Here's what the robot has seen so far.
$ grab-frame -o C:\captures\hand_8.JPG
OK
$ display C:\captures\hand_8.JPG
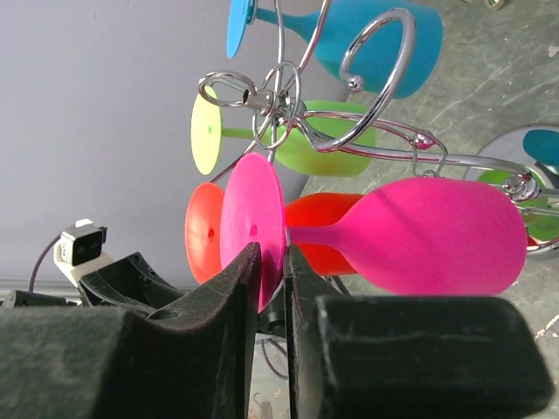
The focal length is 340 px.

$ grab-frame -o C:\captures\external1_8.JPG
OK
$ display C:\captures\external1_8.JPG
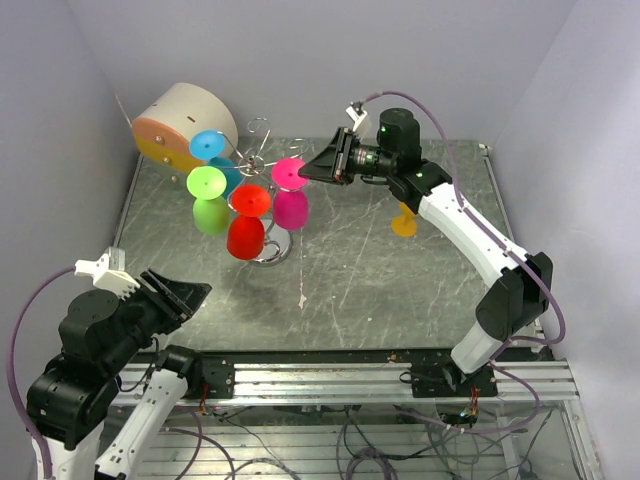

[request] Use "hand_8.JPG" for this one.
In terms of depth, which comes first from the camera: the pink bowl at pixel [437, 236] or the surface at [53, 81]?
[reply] pink bowl at pixel [437, 236]
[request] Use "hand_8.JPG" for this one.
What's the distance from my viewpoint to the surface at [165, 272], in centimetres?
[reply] 84.5
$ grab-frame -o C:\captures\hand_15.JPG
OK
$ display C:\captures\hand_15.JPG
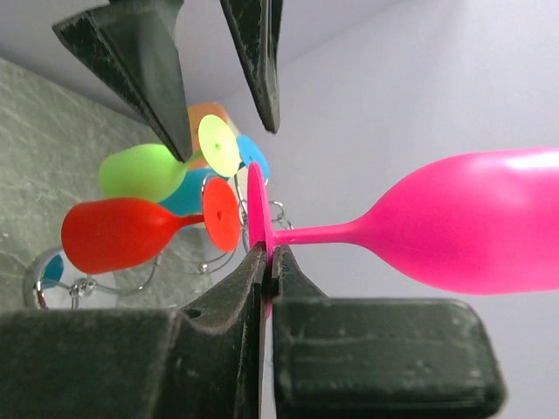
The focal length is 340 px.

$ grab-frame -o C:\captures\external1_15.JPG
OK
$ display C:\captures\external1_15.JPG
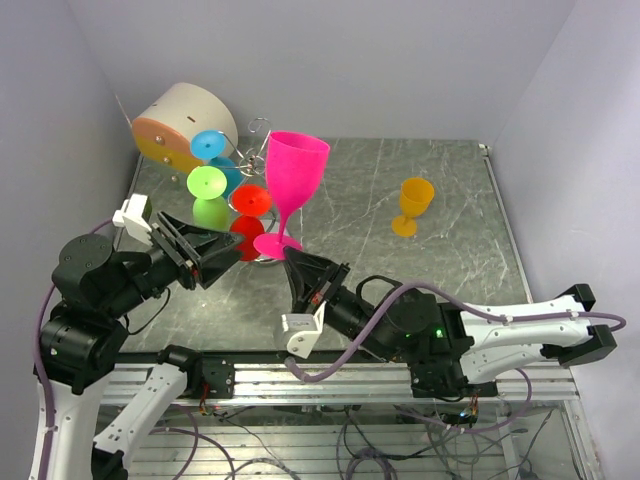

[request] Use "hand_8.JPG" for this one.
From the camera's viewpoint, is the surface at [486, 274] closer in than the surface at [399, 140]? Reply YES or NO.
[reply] YES
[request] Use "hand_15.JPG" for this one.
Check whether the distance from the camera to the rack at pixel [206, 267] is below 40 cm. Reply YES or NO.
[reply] NO
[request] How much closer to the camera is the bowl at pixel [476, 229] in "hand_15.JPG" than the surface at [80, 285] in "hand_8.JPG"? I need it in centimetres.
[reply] 23.5
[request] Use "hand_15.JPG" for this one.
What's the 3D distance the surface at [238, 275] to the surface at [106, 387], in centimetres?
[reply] 7.4
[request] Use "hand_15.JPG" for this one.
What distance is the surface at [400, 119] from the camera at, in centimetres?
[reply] 78.2
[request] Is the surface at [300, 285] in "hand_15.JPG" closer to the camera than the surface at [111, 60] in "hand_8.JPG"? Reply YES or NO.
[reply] YES
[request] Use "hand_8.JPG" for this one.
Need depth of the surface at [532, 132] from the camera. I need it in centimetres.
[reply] 36.9
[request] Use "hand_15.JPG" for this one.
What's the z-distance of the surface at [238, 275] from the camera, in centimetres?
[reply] 10.3
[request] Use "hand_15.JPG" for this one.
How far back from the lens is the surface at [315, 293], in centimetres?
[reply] 8.7
